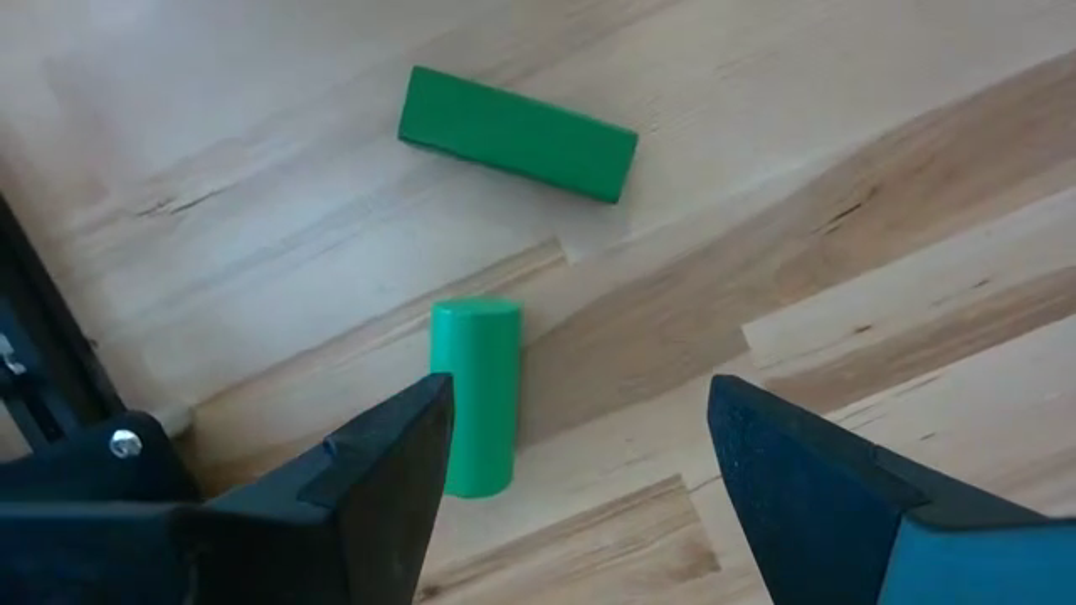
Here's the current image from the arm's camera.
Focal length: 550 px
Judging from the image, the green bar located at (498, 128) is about 7.3 cm long.
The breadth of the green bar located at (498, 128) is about 2.3 cm.
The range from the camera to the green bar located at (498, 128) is 17.3 cm.
